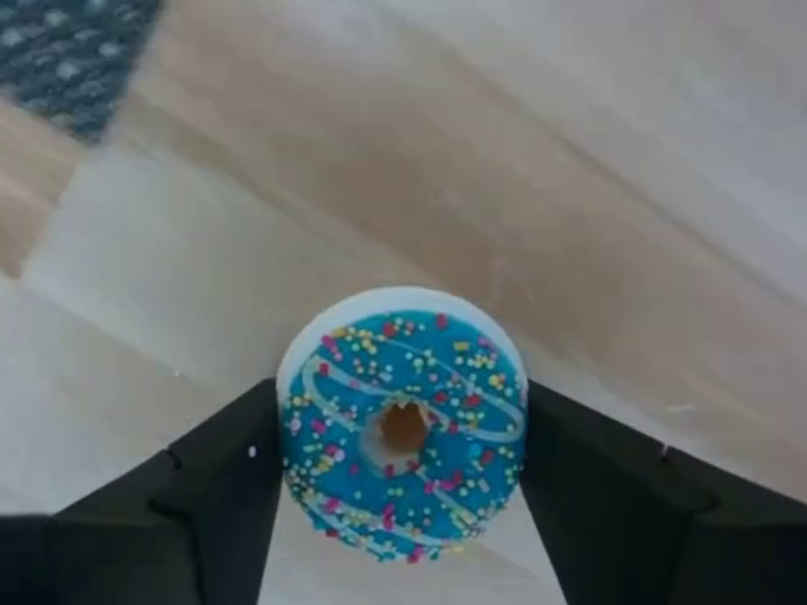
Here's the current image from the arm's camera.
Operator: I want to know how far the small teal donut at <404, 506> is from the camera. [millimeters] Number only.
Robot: 93
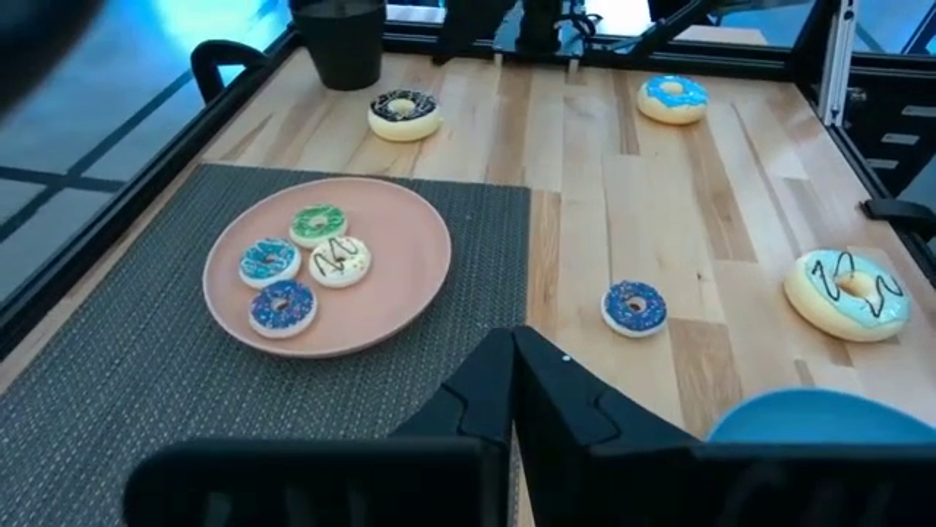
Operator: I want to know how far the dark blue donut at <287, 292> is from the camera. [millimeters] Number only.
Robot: 363
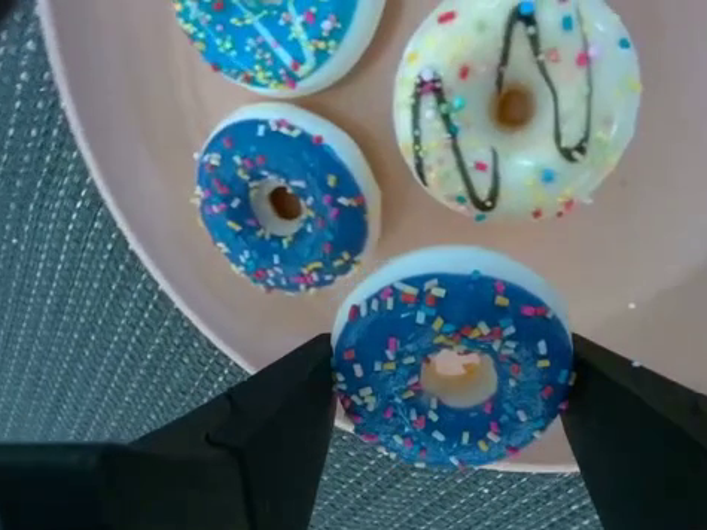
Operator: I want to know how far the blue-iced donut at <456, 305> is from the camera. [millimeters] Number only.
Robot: 84
